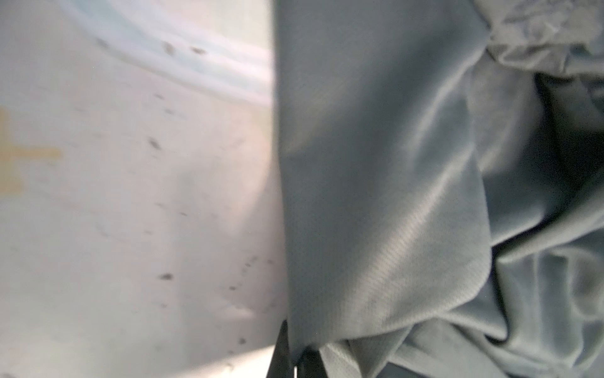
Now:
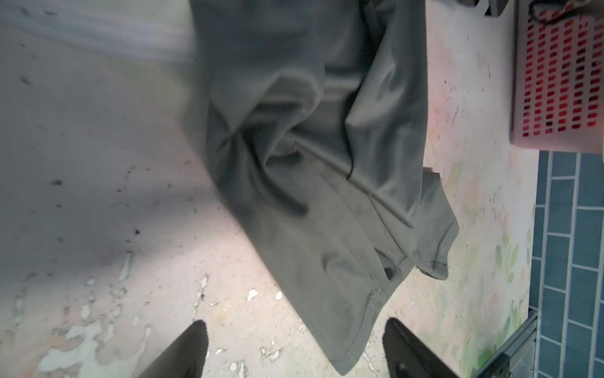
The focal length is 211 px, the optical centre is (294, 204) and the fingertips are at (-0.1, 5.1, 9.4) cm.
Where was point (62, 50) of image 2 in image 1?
[202, 101]
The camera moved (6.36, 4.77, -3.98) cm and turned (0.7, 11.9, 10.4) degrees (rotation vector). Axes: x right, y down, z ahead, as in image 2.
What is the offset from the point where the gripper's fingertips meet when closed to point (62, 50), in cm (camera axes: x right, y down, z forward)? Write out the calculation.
Same point in image 1: (202, 101)
Lens distortion: small
Without the rotation = (202, 101) rotated by (-0.7, -11.9, -10.4) degrees = (124, 115)
Shift in y = 115 − 50 = 65 px
Pixels from centre = 115 − 204 = -89 px
Depth = (focal length × move down − pixels from centre × move ahead) ÷ shift = (211 × 4.77 − (-89) × (-3.98)) ÷ 65 = (1006.47 − 354.22) ÷ 65 = 652.25 ÷ 65 = 10.0 cm
Right of the camera ≈ -10.9 cm
Down from the camera ≈ -6.8 cm
Offset = (right, down, depth) − fingertips = (-10.9, -6.8, 10.0) − (-0.1, 5.1, 9.4) = (-10.8, -11.9, 0.6) cm
Between the fingers? no
